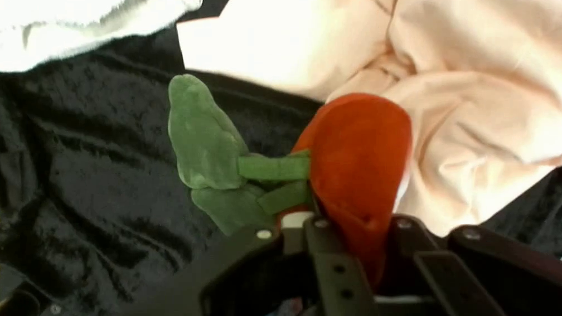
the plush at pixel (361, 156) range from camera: 5.4 inches
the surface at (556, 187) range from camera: 14.3 inches
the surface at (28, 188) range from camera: 13.4 inches
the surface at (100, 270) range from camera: 14.2 inches
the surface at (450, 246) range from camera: 4.9 inches
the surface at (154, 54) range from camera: 12.9 inches
